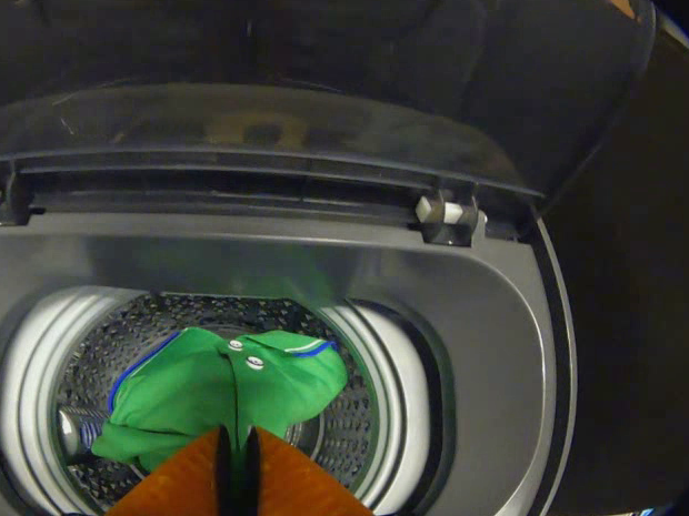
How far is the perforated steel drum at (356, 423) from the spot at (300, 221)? 0.137 metres
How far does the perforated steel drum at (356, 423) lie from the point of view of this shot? 0.195 metres
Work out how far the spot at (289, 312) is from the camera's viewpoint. 0.209 metres
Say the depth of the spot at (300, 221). 0.160 metres
